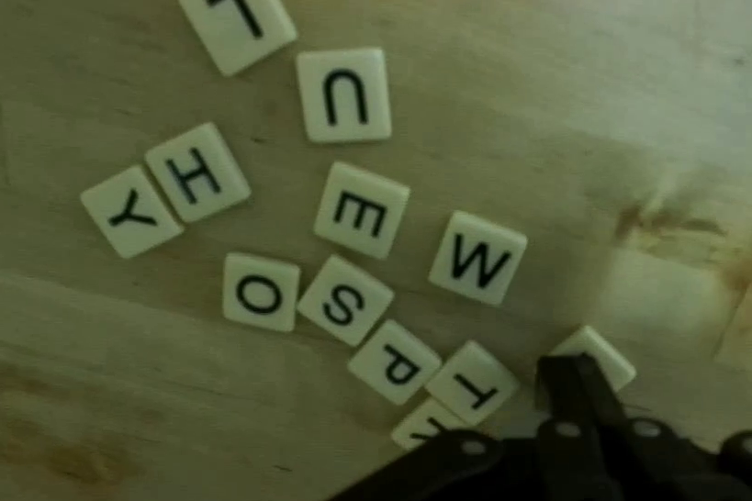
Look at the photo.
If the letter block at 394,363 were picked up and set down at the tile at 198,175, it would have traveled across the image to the left.
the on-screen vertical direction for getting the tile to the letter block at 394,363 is down
